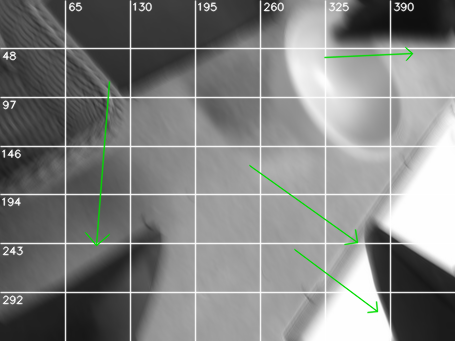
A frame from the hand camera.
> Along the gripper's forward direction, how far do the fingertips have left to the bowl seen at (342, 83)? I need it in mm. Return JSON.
{"answer_mm": 247}
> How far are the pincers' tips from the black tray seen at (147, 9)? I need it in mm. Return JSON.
{"answer_mm": 343}
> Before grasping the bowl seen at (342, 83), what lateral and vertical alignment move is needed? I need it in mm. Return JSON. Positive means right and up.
{"right_mm": 71, "up_mm": 5}
